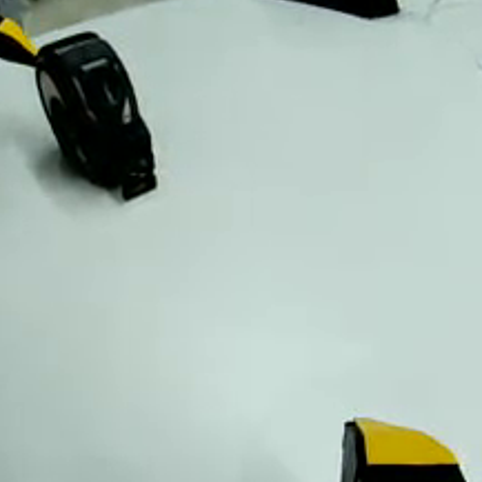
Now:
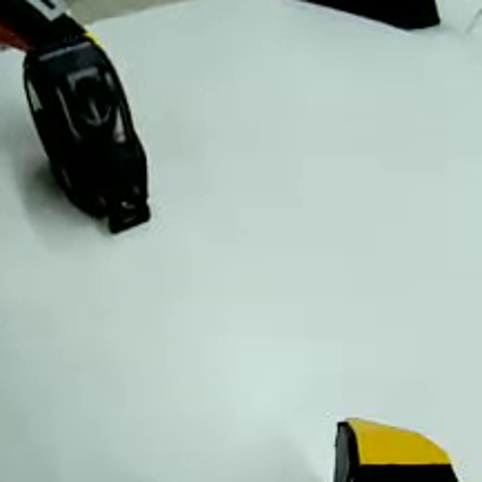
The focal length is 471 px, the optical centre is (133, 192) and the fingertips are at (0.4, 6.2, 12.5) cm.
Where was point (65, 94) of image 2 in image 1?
[81, 82]
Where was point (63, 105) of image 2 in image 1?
[79, 92]
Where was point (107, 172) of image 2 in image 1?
[117, 149]
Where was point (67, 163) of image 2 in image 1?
[83, 142]
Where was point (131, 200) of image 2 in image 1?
[139, 170]
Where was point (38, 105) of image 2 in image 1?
[54, 94]
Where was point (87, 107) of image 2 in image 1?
[102, 92]
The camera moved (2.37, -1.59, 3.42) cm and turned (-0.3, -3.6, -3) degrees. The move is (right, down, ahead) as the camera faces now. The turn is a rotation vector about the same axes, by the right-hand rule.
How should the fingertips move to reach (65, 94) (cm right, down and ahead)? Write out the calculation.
Same point in image 1: (81, 82)
Lens distortion: small
With the camera's turn undone = (81, 82) rotated by (0.3, 3.6, 3) degrees = (117, 78)
Parallax in x = 117 - 65 = 52 px
Pixels from centre = 117 - 133 = -16 px
Depth = (focal length * move right - pixels from centre * move ahead) / parallax = (471 * 2.37 - (-16) * 3.42) / 52 = (1116.27 - (-54.72)) / 52 = 1170.99 / 52 = 22.5 cm
Right of the camera = (x - centre x) * depth / focal length = (65 - 133) * 22.5 / 471 = -3.2 cm
Down from the camera = (y - centre y) * depth / focal length = (94 - 192) * 22.5 / 471 = -4.7 cm
Offset = (right, down, depth) - fingertips = (-3.2, -4.7, 22.5) - (0.4, 6.2, 12.5) = (-3.6, -10.9, 10.0) cm
Is that point where the fingertips would close? no
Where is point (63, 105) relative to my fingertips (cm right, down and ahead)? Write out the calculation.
Same point in image 1: (79, 92)
Lens distortion: small
With the camera's turn undone = (79, 92) rotated by (0.3, 3.6, 3) degrees = (114, 88)
Parallax in x = 114 - 63 = 51 px
Pixels from centre = 114 - 133 = -19 px
Depth = (focal length * move right - pixels from centre * move ahead) / parallax = (471 * 2.37 - (-19) * 3.42) / 51 = (1116.27 - (-64.98)) / 51 = 1181.25 / 51 = 23.2 cm
Right of the camera = (x - centre x) * depth / focal length = (63 - 133) * 23.2 / 471 = -3.4 cm
Down from the camera = (y - centre y) * depth / focal length = (105 - 192) * 23.2 / 471 = -4.3 cm
Offset = (right, down, depth) - fingertips = (-3.4, -4.3, 23.2) - (0.4, 6.2, 12.5) = (-3.8, -10.5, 10.7) cm
Is that point where the fingertips would close? no
